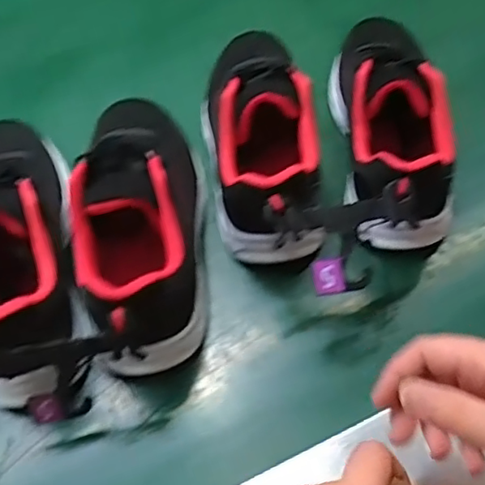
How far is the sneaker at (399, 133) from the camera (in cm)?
49.7
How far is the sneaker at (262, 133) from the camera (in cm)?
50.1
